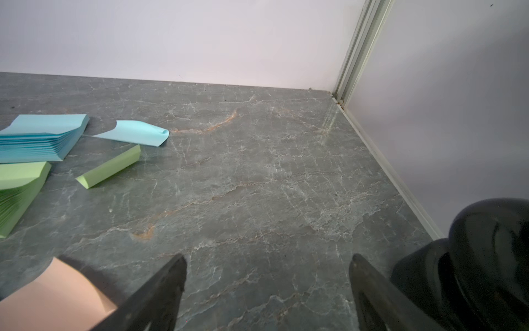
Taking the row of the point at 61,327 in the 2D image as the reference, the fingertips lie above it.
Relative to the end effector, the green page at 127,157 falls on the left.
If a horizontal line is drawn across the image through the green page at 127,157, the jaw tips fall below it.
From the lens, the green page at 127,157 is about 21.4 cm away.
